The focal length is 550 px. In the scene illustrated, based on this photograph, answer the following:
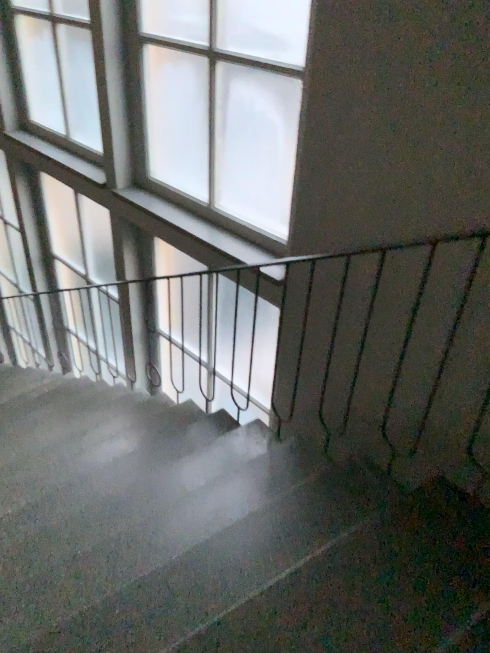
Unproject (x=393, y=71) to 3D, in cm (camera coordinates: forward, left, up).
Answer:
(187, -51, 85)

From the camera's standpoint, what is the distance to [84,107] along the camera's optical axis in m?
3.98

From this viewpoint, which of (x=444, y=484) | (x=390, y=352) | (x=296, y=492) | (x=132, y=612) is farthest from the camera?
(x=390, y=352)

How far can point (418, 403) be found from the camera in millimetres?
2350

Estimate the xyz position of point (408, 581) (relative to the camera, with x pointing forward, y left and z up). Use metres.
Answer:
(1.44, -0.43, -0.69)

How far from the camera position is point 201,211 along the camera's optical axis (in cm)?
330

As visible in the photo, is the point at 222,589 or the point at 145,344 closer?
the point at 222,589

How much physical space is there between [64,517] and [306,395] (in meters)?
1.17

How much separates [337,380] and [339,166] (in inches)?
39.6

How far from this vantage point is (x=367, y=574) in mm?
1455

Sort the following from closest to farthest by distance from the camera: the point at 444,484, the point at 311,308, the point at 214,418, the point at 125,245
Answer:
the point at 444,484, the point at 311,308, the point at 214,418, the point at 125,245

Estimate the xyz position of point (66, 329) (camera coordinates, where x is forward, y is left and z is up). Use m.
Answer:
(4.71, 1.53, -0.08)

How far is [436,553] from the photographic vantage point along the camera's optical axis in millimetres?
1515

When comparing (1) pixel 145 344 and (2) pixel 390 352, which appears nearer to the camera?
(2) pixel 390 352

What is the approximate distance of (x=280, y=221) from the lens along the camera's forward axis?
2.84 meters

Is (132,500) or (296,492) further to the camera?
(132,500)

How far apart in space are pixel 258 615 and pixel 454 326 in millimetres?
995

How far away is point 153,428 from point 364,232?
5.24 ft

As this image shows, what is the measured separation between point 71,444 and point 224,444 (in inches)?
40.9

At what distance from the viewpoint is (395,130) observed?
6.37 ft

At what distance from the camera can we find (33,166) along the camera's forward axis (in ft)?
14.4

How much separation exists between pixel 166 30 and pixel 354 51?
1403 mm

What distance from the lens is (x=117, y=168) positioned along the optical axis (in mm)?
3559
